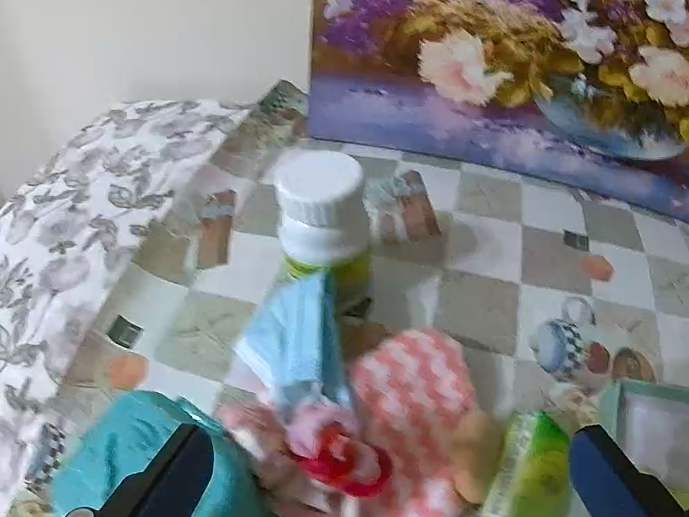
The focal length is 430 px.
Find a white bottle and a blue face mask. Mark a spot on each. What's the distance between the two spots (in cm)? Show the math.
White bottle: pixel (326, 225), depth ≈ 23.7 cm
Blue face mask: pixel (291, 342), depth ≈ 22.6 cm
Offset across the image ≈ 6.7 cm
Depth offset = 23.7 - 22.6 = 1.1 cm
Distance = √(offset across the image² + depth offset²) = √(6.7² + 1.1²) = 6.8 cm
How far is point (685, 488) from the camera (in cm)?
22.1
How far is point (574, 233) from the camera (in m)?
0.361
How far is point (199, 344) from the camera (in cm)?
28.4
